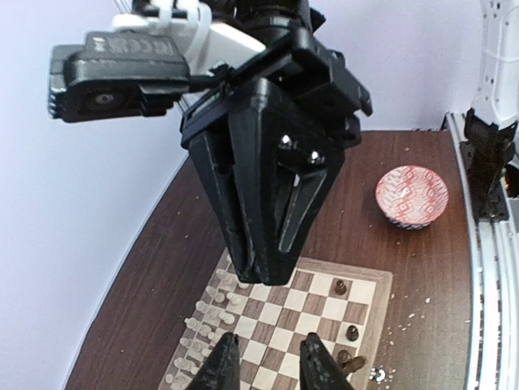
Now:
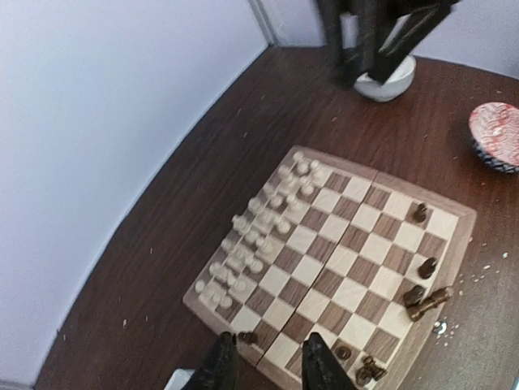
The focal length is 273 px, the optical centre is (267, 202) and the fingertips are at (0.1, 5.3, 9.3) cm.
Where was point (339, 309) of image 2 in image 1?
[286, 379]
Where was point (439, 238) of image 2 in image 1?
[361, 304]
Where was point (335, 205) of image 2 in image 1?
[268, 294]
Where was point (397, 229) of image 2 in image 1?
[323, 304]
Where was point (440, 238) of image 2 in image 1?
[362, 303]
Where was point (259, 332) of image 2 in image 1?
out of view
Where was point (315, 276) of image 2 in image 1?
[261, 356]
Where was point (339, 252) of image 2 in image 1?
[278, 332]
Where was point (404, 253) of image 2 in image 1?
[332, 323]
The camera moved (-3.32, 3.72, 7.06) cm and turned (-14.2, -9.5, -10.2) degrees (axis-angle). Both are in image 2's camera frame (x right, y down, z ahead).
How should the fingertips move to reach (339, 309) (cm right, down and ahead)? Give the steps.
In image 1: (286, 379)
Lens distortion: too large to triangulate
Estimated depth: about 27.5 cm
Right of the camera: about 7.9 cm
Down from the camera: about 11.6 cm
From the fingertips = (right, down, depth) - fingertips = (7.9, 11.6, 27.5) - (0.1, 5.3, 9.3) = (7.8, 6.3, 18.2) cm
Would the fingertips close on that exact spot? no
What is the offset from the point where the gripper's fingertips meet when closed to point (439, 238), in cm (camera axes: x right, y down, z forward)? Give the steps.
In image 1: (361, 304)
Lens distortion: too large to triangulate
Estimated depth: about 27.0 cm
Right of the camera: about 19.8 cm
Down from the camera: about 4.1 cm
From the fingertips = (right, down, depth) - fingertips = (19.8, 4.1, 27.0) - (0.1, 5.3, 9.3) = (19.7, -1.2, 17.7) cm
Would the fingertips close on that exact spot? no
